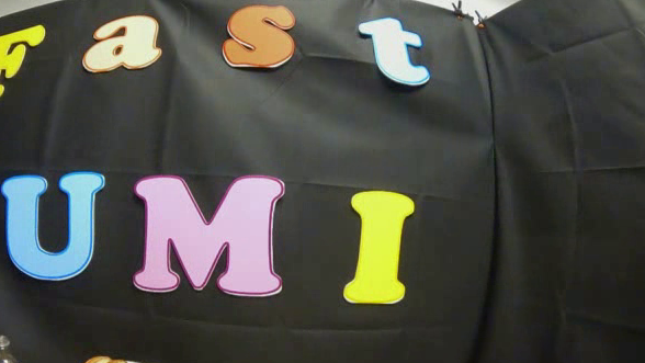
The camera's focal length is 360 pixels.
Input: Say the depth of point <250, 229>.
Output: 78.3 centimetres
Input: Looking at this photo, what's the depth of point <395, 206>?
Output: 86.8 centimetres
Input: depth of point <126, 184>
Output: 75.4 centimetres
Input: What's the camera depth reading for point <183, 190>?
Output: 77.1 centimetres
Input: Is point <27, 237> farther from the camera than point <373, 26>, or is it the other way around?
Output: point <373, 26>
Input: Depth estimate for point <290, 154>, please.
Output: 84.0 centimetres
